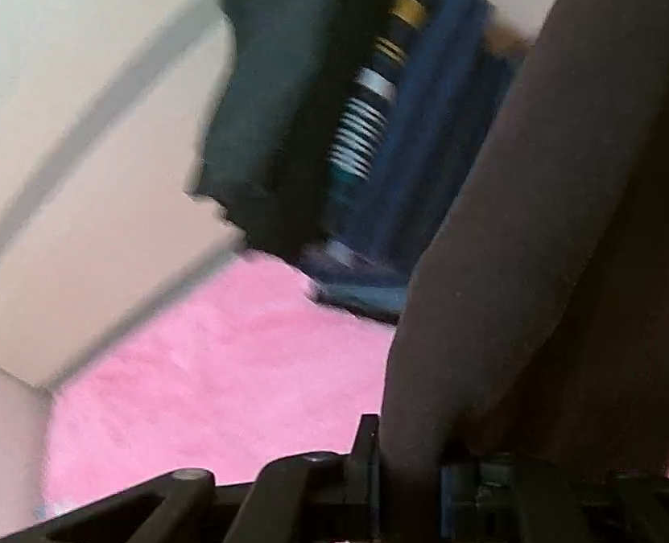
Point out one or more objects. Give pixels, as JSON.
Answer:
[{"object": "dark brown garment", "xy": [581, 192]}]

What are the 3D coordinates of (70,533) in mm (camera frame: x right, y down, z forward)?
(-41, 38, 79)

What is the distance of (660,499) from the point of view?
0.265ft

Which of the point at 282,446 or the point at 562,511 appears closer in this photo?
the point at 562,511

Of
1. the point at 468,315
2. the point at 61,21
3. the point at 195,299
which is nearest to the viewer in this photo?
the point at 468,315

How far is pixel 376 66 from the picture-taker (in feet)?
1.677

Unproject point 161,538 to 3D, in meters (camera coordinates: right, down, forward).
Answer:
(-0.025, 0.037, 0.076)

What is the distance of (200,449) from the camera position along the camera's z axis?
0.898 meters

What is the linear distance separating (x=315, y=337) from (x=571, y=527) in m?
0.760

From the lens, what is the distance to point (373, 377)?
72.7 cm

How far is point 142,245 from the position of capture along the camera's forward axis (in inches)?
39.22

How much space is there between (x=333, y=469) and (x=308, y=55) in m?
0.432

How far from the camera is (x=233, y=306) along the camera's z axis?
39.42 inches

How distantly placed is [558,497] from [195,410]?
92.6cm

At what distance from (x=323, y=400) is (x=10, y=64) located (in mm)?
642

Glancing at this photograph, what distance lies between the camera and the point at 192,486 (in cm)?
9.5

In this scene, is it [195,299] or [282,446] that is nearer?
[282,446]

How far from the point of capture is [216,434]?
88.6cm
